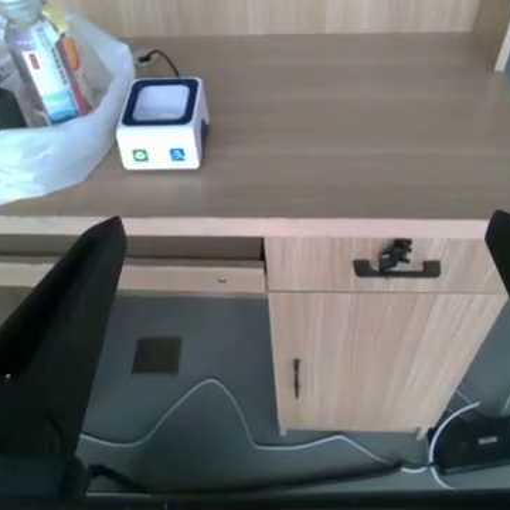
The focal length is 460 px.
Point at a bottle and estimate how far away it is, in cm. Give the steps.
Position in the image: (34, 40)
Endpoints: (17, 67), (64, 48)
Size in pixels = sqrt((64 - 17)**2 + (67 - 48)**2) = 51 px
Physical size ~ 5.4 cm
Depth = focal length * physical size / size in pixels = 460 * 5.4 / 51 = 48.7 cm
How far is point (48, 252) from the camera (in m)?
0.63
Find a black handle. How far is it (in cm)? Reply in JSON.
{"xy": [393, 255], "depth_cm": 53.5}
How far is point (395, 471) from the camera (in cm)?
100.2
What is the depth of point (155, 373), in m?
1.14
